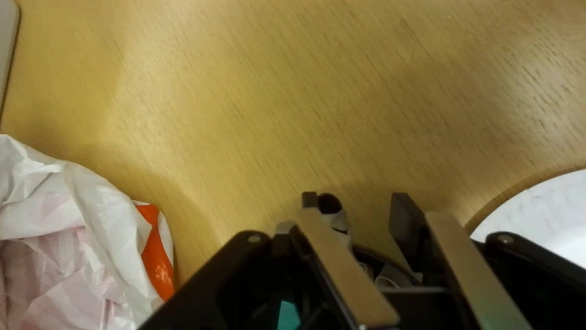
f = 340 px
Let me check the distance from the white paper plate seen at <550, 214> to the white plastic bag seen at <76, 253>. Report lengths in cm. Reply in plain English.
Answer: As the crow flies, the white paper plate seen at <550, 214> to the white plastic bag seen at <76, 253> is 41.9 cm.
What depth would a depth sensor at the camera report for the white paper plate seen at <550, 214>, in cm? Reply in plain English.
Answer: The camera is separated from the white paper plate seen at <550, 214> by 21.3 cm.
